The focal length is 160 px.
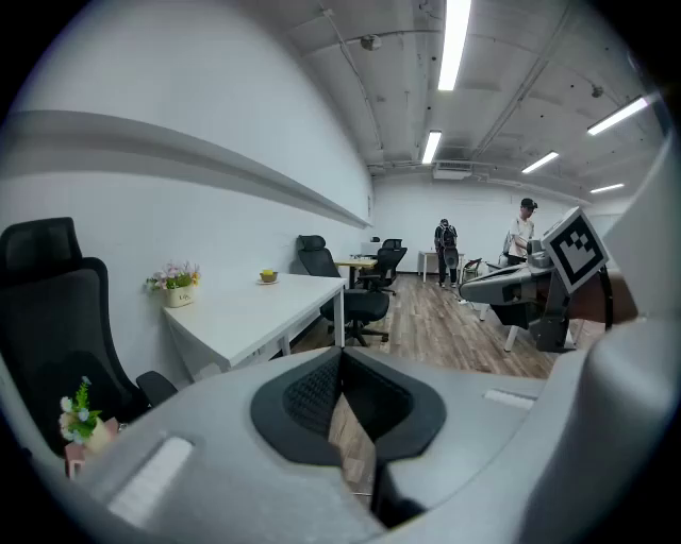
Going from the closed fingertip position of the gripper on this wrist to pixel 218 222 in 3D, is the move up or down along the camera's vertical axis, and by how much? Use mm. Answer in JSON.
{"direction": "up", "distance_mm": 321}

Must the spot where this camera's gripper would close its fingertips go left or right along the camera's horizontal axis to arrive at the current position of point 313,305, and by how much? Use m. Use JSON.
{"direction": "left", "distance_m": 0.117}

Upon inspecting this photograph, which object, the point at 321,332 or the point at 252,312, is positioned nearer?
the point at 252,312

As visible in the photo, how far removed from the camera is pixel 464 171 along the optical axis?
3.219m

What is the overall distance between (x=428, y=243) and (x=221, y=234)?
4.772 metres

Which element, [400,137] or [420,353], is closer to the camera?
[420,353]

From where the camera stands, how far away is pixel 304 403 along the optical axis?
0.066 m

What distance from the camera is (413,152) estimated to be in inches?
132.15

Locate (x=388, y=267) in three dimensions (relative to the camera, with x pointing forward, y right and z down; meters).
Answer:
(2.338, 0.723, -0.033)

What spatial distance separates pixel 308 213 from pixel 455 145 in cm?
392.9

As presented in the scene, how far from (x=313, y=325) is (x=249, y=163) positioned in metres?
1.703

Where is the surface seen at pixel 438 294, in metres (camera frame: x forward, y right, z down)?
(2.721, 1.848, 0.480)

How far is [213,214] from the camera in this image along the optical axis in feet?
2.391

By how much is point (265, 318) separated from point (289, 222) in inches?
42.83

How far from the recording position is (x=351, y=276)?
7.133 feet

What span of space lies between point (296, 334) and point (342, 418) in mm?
932

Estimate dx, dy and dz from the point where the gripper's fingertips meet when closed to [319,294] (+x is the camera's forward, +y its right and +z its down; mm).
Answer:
(614, -103, 64)

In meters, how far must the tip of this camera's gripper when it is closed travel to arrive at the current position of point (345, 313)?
1.146

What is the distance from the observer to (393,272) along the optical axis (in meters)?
2.506

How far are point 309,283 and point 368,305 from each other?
0.566m

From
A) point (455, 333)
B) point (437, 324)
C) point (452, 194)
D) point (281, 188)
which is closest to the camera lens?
point (281, 188)

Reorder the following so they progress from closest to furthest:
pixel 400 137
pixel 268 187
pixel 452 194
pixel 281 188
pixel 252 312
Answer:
pixel 252 312, pixel 268 187, pixel 281 188, pixel 400 137, pixel 452 194

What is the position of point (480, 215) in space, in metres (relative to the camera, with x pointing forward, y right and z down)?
(3.682, 4.088, -1.592)

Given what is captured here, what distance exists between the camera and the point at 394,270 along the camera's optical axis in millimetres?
2561

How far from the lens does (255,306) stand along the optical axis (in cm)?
57.9

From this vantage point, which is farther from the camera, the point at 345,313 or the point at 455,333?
the point at 455,333

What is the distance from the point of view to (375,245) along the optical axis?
3139 millimetres
